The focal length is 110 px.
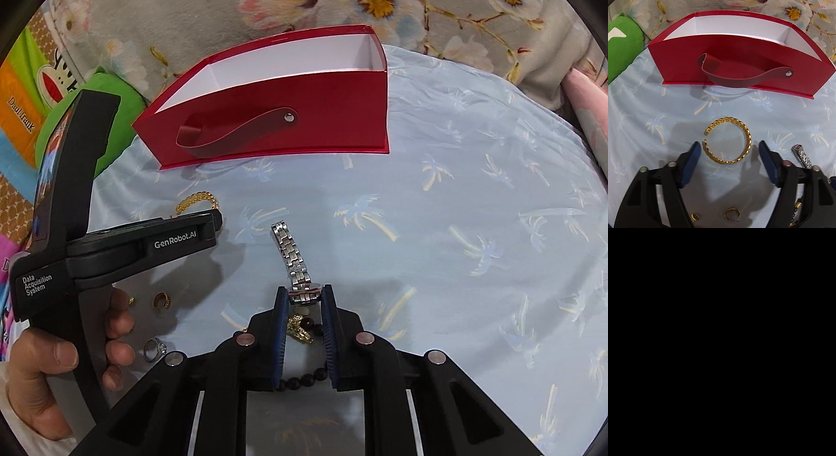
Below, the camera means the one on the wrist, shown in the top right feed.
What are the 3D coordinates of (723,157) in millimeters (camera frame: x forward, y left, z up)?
(119, -2, -50)

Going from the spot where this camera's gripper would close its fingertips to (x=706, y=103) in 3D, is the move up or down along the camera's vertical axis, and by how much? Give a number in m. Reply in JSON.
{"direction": "up", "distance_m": 0.051}

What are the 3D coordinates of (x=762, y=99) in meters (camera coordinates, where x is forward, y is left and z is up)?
(0.168, -0.066, 0.024)

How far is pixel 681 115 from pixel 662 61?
9.7 cm

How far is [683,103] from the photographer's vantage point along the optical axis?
0.529 feet

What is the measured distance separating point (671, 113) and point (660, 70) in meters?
0.087

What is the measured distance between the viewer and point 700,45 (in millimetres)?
120

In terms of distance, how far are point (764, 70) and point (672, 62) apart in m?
0.146

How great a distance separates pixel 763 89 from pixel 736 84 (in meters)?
0.073

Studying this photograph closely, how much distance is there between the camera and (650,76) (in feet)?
0.670

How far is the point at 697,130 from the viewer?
137 mm

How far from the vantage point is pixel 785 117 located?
149 millimetres

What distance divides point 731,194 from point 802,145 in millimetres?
120

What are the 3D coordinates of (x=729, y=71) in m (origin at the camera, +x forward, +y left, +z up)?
(0.157, -0.011, 0.065)

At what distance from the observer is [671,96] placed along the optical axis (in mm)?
169

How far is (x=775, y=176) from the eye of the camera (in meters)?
0.063

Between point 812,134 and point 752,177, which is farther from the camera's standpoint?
point 812,134

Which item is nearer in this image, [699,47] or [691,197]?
[691,197]

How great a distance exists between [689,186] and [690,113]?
9.8cm

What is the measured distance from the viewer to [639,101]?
0.163 metres

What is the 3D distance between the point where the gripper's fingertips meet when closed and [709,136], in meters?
0.025

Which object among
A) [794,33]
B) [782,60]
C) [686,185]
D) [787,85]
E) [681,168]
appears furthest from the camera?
[794,33]

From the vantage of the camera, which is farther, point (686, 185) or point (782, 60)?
point (782, 60)

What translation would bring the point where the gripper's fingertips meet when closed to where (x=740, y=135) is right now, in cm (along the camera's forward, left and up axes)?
(0.3, -1.6, 0.7)

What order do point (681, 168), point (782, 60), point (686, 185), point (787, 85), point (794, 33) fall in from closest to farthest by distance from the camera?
point (681, 168) → point (686, 185) → point (782, 60) → point (787, 85) → point (794, 33)

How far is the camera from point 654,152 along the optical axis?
11.6cm

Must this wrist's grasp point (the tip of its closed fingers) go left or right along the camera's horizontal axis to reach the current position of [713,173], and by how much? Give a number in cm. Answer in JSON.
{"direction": "left", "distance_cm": 1.9}
